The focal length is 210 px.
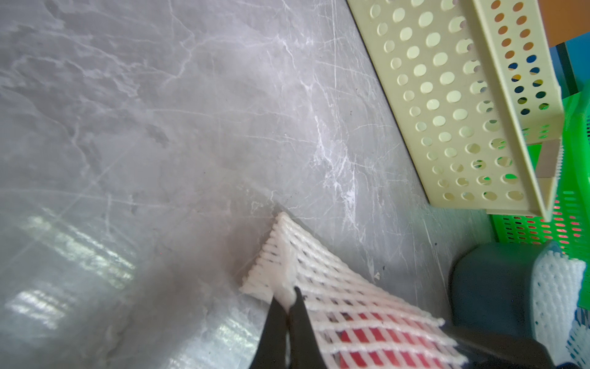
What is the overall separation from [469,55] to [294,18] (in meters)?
0.128

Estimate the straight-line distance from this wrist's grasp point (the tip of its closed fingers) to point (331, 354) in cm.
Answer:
2.7

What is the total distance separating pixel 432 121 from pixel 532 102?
0.698 feet

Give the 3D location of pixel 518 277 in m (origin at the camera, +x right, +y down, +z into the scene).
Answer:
(0.214, 0.083, 0.191)

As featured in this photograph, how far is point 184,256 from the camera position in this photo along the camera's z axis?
0.350 ft

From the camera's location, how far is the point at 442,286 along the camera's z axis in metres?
0.228

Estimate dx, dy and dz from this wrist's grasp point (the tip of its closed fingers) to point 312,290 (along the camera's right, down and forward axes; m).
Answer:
(0.012, 0.002, 0.011)

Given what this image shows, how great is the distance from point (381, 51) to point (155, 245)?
224 mm

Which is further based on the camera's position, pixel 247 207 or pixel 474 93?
pixel 474 93

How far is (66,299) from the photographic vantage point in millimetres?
84

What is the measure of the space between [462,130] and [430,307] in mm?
166

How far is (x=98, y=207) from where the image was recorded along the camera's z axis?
0.301ft

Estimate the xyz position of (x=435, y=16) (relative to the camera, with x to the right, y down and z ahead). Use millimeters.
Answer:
(107, -112, 149)

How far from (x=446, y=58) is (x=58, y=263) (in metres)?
0.253

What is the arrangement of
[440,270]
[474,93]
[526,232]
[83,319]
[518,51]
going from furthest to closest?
[526,232]
[518,51]
[440,270]
[474,93]
[83,319]

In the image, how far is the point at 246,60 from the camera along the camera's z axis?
135 millimetres

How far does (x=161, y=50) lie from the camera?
0.110m

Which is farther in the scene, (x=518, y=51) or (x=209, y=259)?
(x=518, y=51)

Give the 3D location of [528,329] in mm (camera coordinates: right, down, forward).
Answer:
(203, 117, 174)

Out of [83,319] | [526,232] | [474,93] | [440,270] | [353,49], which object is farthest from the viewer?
[526,232]

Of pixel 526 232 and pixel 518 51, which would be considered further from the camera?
pixel 526 232

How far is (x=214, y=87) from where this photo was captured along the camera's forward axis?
0.123 metres

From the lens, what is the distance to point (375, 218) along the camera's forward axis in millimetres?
183

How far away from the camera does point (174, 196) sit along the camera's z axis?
107 millimetres

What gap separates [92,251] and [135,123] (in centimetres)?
5.8

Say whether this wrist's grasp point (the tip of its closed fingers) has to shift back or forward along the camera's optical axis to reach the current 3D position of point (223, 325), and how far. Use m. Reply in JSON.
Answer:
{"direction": "forward", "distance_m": 0.018}

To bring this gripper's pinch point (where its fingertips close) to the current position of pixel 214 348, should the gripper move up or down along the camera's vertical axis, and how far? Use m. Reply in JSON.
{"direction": "down", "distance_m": 0.032}
